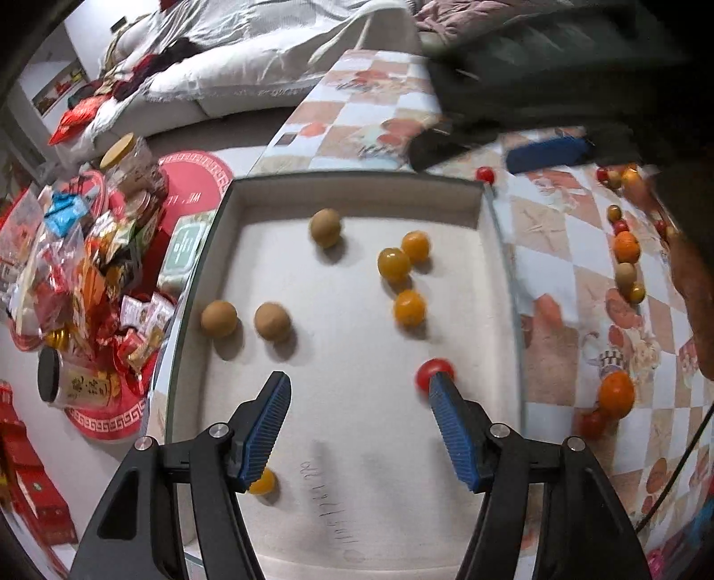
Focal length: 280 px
In the comparison between the glossy amber tomato @ 392,263 and the red tomato @ 484,174, the closer to the camera is the glossy amber tomato.
The span of the glossy amber tomato @ 392,263 from edge to edge is 0.023 m.
